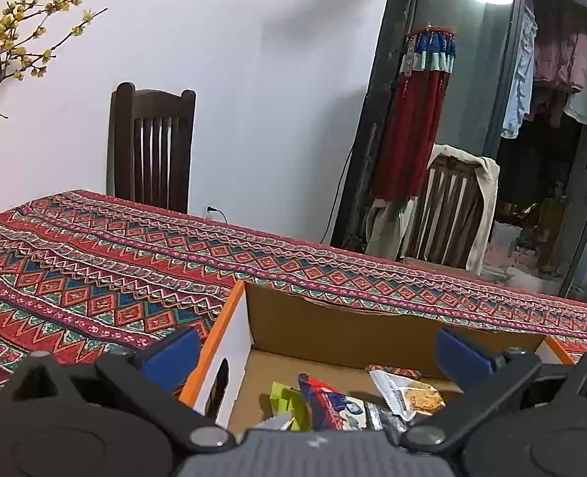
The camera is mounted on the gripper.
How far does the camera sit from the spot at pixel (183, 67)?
1024 millimetres
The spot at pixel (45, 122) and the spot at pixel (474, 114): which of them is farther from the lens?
the spot at pixel (474, 114)
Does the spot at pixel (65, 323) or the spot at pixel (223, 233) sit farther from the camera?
the spot at pixel (223, 233)
